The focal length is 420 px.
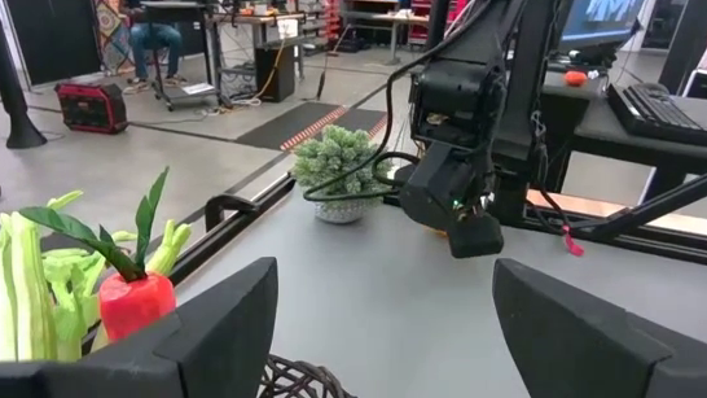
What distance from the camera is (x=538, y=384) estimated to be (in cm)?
8.6

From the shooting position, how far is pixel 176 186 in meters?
2.501

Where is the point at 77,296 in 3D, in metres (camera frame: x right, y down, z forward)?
(-0.175, 0.062, 0.261)

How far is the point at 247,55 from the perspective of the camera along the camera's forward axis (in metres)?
4.621

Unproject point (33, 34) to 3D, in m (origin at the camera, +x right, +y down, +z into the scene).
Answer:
(-2.821, -1.447, 3.637)

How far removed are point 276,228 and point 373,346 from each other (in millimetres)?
260

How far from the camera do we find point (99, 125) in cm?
326.3

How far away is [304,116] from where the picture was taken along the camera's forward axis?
12.538 ft

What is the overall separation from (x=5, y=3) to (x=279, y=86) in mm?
2318

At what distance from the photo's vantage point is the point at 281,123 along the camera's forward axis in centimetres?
361.8

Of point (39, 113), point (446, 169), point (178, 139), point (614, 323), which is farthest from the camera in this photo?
point (39, 113)

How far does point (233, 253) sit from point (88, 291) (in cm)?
29.9

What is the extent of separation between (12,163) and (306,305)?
3.152 m

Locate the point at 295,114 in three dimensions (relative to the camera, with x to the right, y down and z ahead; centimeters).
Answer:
(-53.0, -77.2, 385.6)

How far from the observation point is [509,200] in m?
0.632

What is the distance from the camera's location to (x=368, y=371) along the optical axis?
393mm

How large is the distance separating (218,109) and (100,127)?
3.310 feet

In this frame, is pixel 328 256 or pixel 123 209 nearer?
pixel 328 256

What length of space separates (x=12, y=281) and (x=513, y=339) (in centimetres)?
29.9

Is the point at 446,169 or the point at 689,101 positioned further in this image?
the point at 689,101

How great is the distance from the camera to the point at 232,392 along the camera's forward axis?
0.075 meters

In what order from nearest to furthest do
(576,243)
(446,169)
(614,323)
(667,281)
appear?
(614,323) → (446,169) → (667,281) → (576,243)
